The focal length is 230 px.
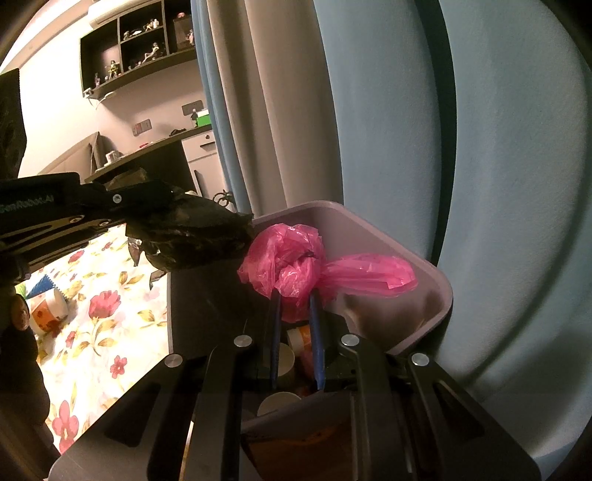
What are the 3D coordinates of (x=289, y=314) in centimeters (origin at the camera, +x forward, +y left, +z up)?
(12.4, 0.3, -4.0)

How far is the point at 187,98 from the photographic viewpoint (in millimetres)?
1426

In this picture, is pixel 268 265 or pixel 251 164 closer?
pixel 268 265

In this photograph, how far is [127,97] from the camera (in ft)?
3.863

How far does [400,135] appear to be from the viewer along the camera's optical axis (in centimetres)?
15.9

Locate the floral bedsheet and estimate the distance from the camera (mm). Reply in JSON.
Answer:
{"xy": [104, 318], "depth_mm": 226}

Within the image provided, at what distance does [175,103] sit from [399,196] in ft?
6.321

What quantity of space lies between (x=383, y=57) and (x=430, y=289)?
0.204m

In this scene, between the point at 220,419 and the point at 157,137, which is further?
the point at 157,137

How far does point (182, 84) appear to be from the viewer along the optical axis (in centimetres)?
134.2

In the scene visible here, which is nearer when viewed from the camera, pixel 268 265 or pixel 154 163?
pixel 268 265

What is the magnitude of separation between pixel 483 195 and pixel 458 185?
1.21 inches

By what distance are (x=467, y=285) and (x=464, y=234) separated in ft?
0.123

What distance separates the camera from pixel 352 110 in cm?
19.5

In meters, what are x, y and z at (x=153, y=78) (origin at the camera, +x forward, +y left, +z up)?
(1.204, 1.121, 1.300)

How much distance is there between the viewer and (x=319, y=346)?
0.248 feet

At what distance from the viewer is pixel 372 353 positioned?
69 mm

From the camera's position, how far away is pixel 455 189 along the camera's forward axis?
5.33 inches
